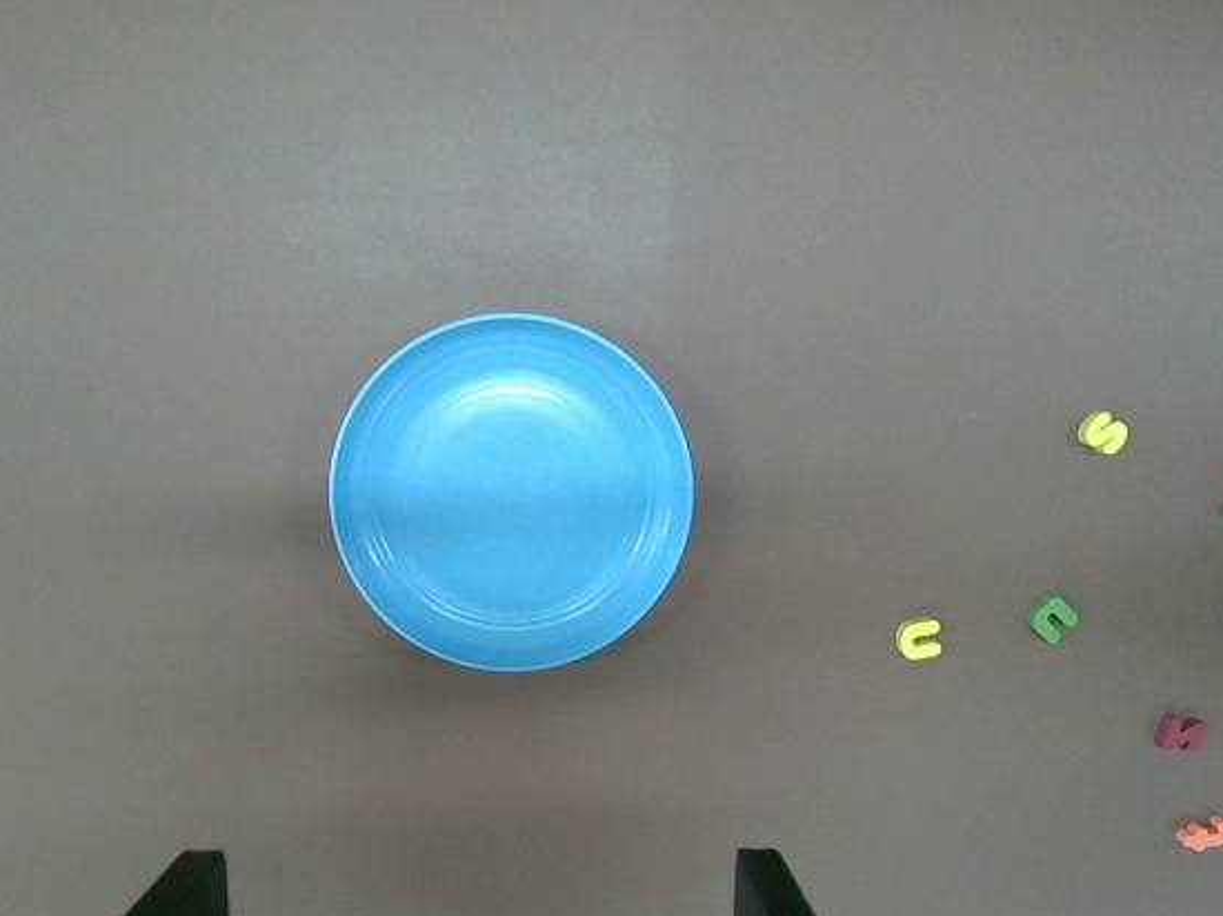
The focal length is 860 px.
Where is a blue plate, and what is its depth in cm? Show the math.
Position in the image: (514, 483)
Edges: (330, 492), (692, 492)
Apparent size = 692 - 330 = 362 px
Actual size ≈ 19.6 cm
Depth = focal length * actual size / apparent size = 860 * 19.6 / 362 = 46.6 cm
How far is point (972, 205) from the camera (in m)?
0.466
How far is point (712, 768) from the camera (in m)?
0.533
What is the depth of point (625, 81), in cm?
44.3
